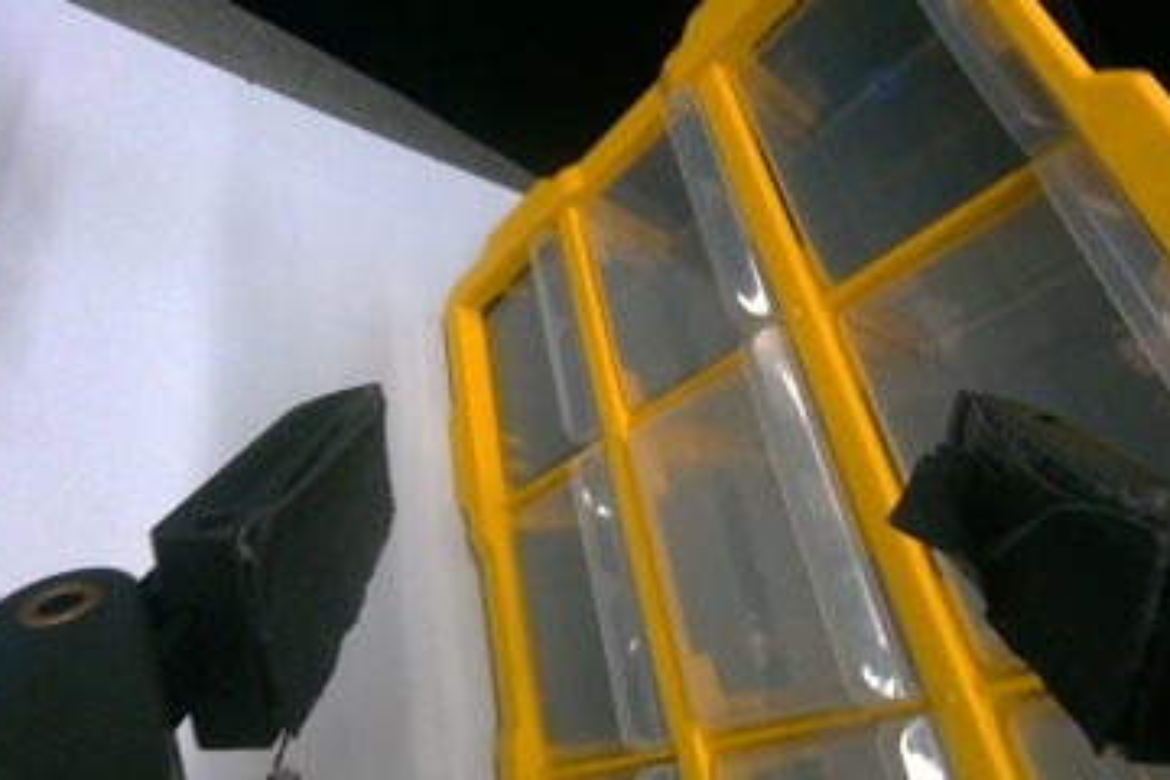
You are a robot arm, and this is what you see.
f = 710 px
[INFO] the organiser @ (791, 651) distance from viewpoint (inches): 9
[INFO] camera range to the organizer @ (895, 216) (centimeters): 22
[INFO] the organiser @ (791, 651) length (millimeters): 116
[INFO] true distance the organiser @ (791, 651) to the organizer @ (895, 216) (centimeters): 14
